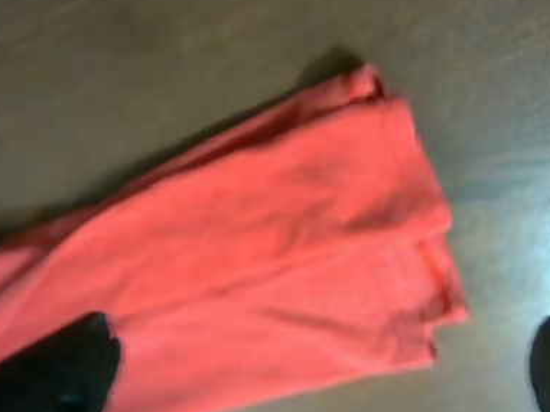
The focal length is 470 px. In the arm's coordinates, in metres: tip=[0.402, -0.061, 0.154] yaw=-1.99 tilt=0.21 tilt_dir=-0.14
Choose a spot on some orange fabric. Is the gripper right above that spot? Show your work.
Orange fabric: at (260, 262)
Spot straight below the gripper: (341, 171)
Error right in the picture ≈ -0.042 m
Error up in the picture ≈ -0.051 m
Picture right, in the arm's axes = (cos(yaw), sin(yaw)) = (cos(-1.99), sin(-1.99)) = (-0.407, -0.913)
Picture up, in the arm's axes = (-sin(yaw), cos(yaw)) = (0.913, -0.407)
Move = error right × picture right + error up × picture up = -0.042 × (-0.407, -0.913) + (-0.051) × (0.913, -0.407) = (-0.029, 0.059) m
Goal = tip + move = (0.402, -0.061) + (-0.029, 0.059) = (0.373, -0.002) m
Distance to move = √((-0.029)² + 0.059²) = 0.066 m
Lined up (within 0.02 m)? 0.066 ≥ 0.02, so no
